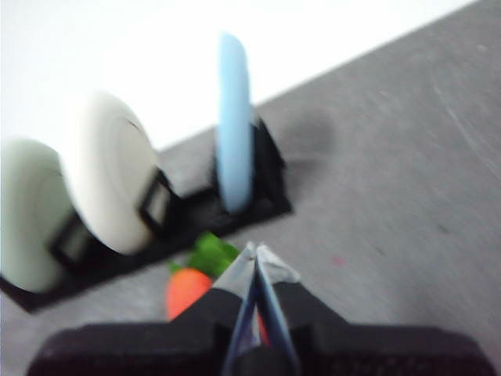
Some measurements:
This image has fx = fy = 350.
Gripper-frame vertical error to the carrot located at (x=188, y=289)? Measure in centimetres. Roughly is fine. The gripper should go 13 cm down.
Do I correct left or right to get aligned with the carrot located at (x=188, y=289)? Left, that's it.
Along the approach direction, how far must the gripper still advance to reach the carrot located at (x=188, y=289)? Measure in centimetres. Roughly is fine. 15 cm forward.
